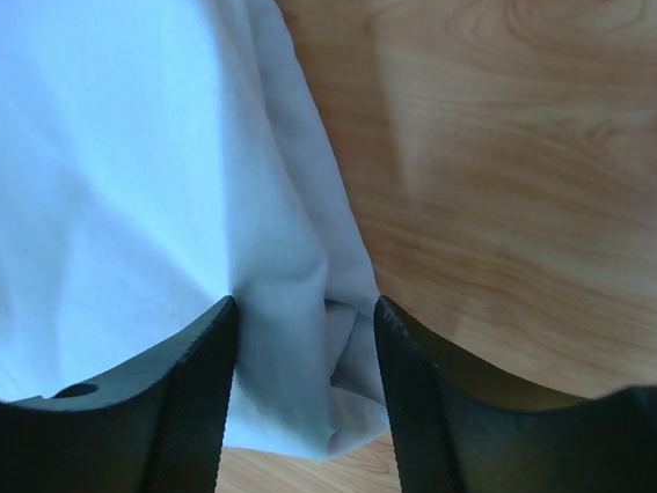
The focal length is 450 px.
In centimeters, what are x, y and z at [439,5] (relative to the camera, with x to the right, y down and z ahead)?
(3.2, -6.9, 12.8)

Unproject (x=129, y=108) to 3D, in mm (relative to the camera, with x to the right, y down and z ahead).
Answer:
(-70, -49, 154)

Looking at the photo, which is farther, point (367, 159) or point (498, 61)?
point (367, 159)

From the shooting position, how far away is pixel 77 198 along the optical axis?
0.580ft

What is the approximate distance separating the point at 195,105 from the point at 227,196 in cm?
3.1

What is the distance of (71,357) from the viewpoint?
191 millimetres

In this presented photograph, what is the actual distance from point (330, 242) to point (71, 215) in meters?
0.110

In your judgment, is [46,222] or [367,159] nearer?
[367,159]

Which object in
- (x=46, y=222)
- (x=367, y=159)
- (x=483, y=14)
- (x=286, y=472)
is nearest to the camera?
(x=483, y=14)

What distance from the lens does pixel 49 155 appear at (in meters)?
0.180

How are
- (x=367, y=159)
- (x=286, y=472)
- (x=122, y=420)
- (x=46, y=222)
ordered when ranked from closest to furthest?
(x=122, y=420) → (x=367, y=159) → (x=46, y=222) → (x=286, y=472)

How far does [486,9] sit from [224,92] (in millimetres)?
77

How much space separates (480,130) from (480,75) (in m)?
0.015

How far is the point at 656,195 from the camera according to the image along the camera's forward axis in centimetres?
12.2

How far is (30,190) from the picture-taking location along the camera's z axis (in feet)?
0.619

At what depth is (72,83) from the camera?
0.163 m

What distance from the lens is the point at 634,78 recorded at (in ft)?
0.379

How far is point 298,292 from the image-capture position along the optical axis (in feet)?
0.453

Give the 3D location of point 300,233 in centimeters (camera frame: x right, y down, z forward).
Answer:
(-0.9, -0.4, 13.8)

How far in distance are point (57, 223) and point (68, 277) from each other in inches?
0.91

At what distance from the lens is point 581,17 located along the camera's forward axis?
4.55 inches

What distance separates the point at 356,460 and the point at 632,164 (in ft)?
0.515
